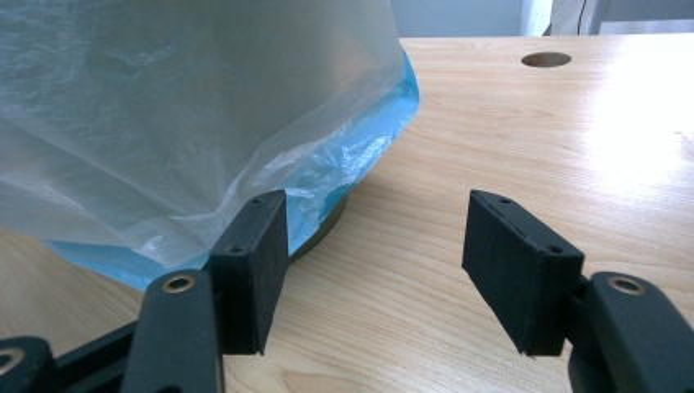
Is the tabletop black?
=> No, the tabletop is a light wood colour.
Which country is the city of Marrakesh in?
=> Morocco
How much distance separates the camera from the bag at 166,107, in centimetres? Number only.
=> 12.1
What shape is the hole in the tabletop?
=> The hole in the tabletop is round.
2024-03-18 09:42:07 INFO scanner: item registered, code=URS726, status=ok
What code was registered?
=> The registered code was URS726.
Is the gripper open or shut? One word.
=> Open
